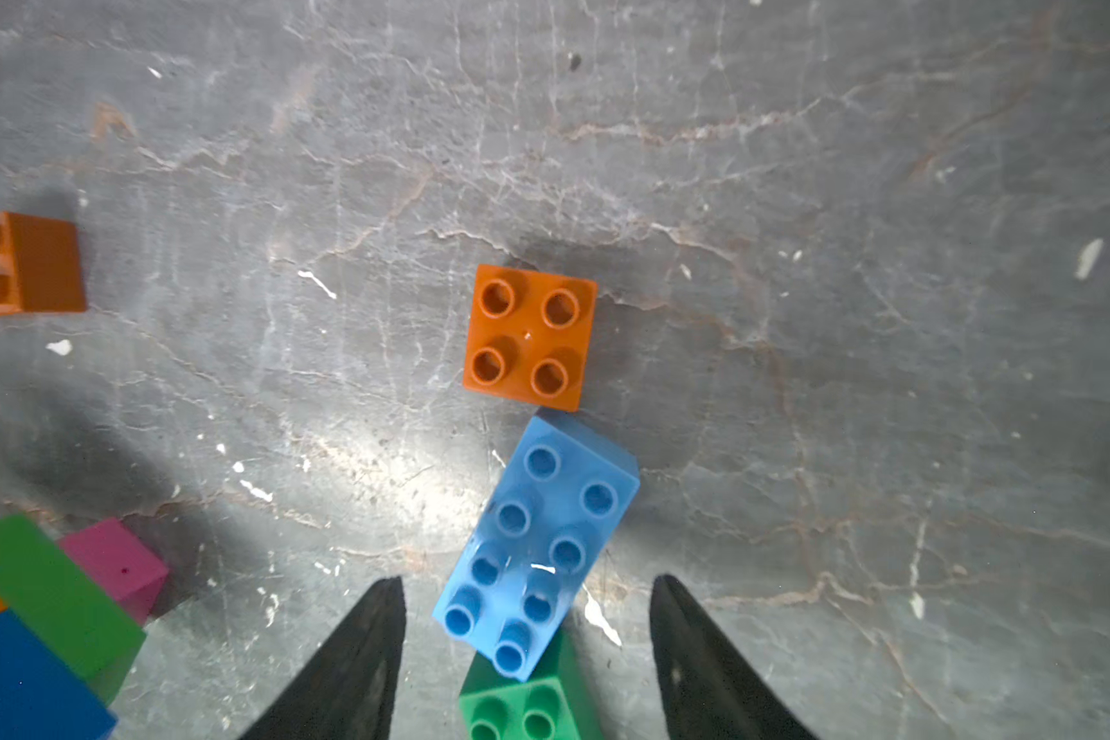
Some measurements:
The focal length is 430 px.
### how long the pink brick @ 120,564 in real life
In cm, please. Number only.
3.5

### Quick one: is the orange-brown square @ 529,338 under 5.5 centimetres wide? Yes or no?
Yes.

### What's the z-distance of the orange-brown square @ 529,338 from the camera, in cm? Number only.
11.1

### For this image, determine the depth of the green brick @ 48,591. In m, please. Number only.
0.140

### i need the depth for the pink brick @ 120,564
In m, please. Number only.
0.158

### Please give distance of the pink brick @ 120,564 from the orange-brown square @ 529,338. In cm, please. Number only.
17.4

